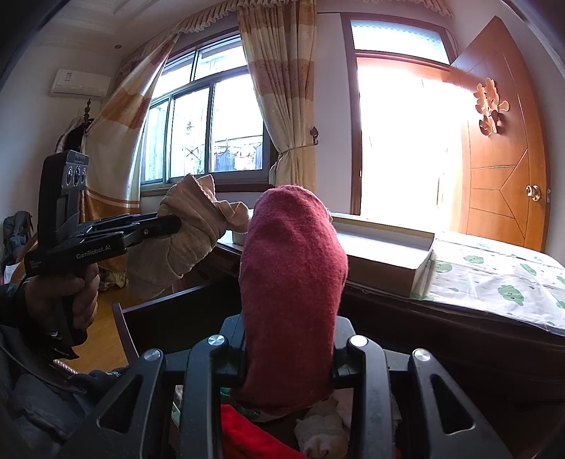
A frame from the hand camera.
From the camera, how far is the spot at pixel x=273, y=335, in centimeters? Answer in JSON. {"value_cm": 6.8}
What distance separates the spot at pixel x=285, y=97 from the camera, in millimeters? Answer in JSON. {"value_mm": 1021}
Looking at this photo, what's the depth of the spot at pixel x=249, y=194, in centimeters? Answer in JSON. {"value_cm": 126.2}
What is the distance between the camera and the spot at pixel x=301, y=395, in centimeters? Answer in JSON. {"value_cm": 6.2}
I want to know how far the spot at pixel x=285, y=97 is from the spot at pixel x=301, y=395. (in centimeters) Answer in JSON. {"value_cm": 129.0}
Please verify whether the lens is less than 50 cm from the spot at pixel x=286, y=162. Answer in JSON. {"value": false}
